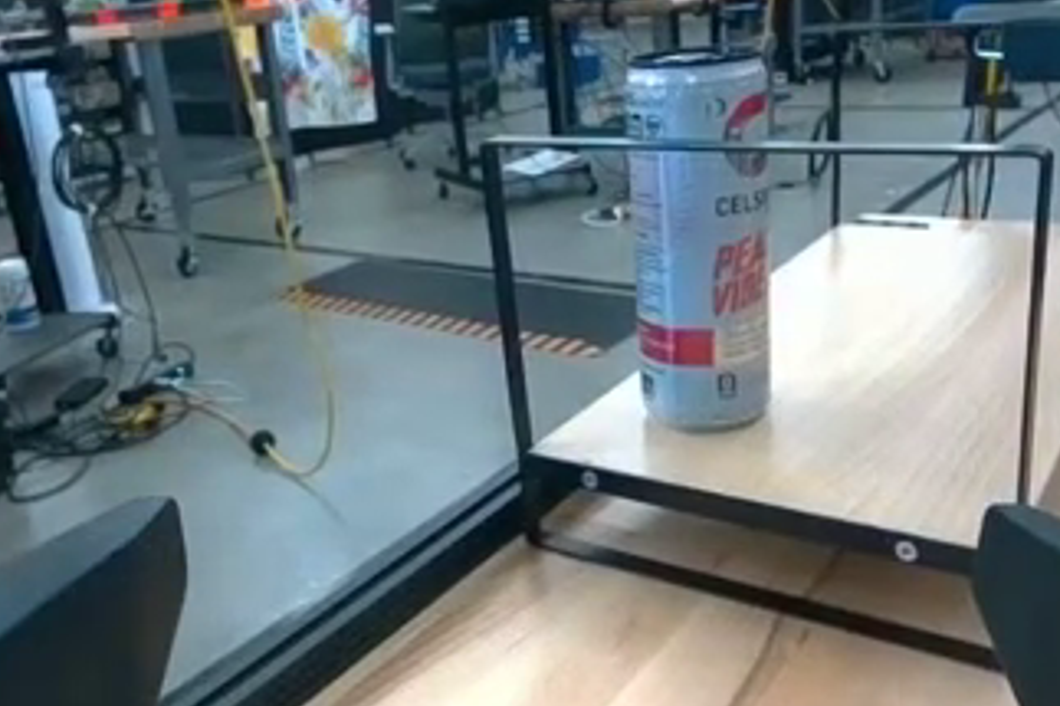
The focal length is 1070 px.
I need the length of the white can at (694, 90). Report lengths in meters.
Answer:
0.158 m.
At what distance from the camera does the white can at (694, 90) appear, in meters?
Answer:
0.410 m.
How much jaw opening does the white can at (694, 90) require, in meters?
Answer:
0.052 m.
